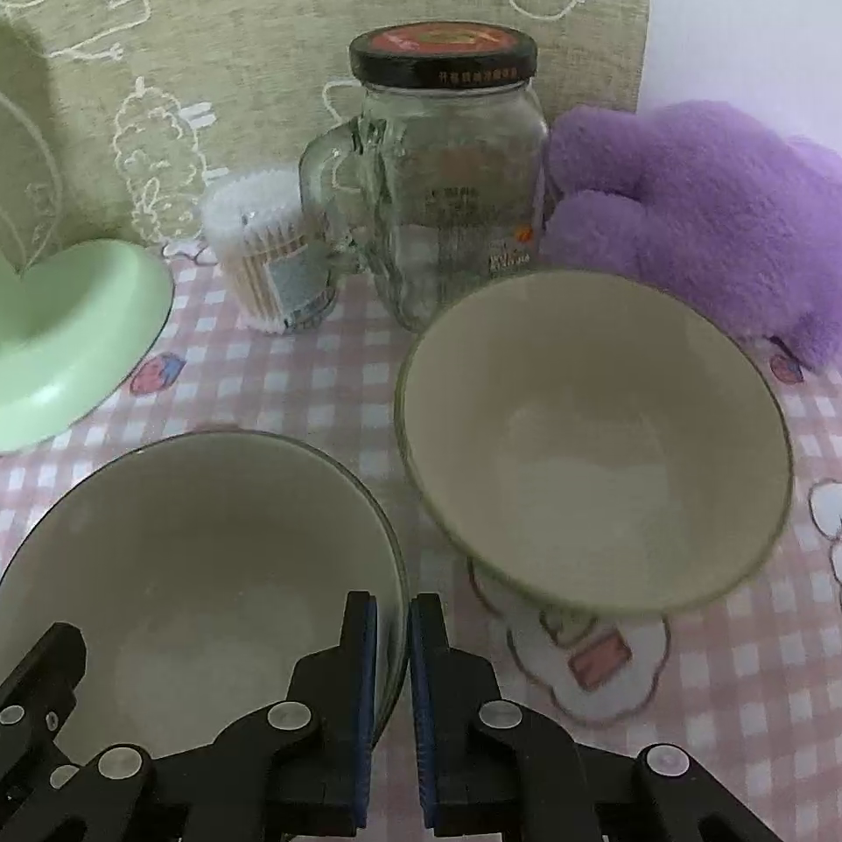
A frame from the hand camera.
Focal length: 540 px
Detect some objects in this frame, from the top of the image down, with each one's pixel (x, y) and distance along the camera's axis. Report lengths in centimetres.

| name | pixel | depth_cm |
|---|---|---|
| glass jar mug | [434, 187] | 18.9 |
| cotton swab container | [254, 224] | 21.3 |

